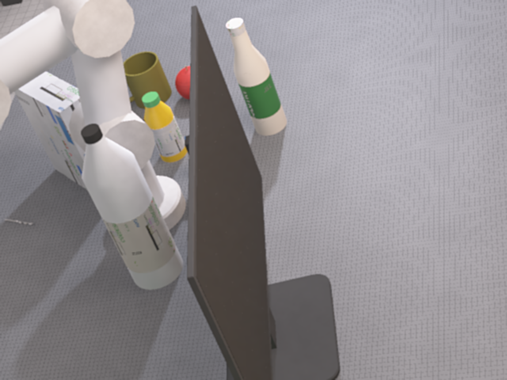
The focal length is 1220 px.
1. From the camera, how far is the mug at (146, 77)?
From the lens, the mug at (146, 77) is about 2.34 meters away.
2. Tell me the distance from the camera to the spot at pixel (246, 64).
From where the picture was taken, the spot at pixel (246, 64) is about 2.12 meters away.
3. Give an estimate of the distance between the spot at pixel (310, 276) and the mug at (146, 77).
The actual distance between the spot at pixel (310, 276) and the mug at (146, 77) is close to 0.63 meters.
